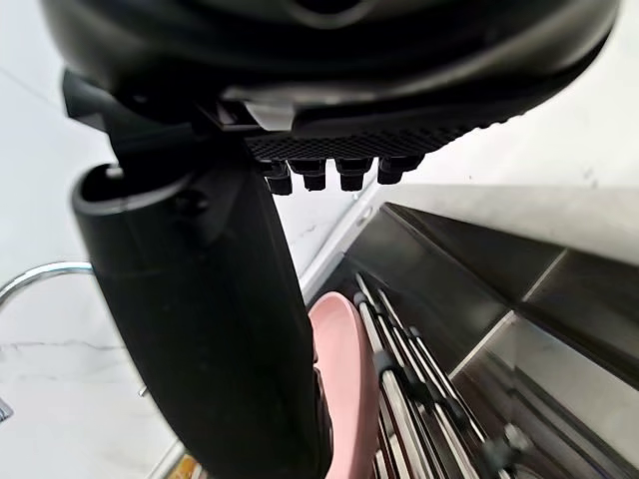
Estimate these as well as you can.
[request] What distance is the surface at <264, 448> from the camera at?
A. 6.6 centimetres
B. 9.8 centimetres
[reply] A.
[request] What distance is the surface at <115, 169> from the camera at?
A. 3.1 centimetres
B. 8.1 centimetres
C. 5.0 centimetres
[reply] C.
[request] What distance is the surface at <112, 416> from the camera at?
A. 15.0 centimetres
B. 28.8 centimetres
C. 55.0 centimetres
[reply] C.
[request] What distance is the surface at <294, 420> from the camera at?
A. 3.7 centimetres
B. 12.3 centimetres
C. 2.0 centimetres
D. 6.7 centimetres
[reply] D.
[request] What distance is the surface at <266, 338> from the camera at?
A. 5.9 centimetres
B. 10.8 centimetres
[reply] A.
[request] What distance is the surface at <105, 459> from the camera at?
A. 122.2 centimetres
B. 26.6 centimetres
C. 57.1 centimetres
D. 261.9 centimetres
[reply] C.
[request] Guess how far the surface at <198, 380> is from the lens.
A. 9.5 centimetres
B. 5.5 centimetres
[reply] B.
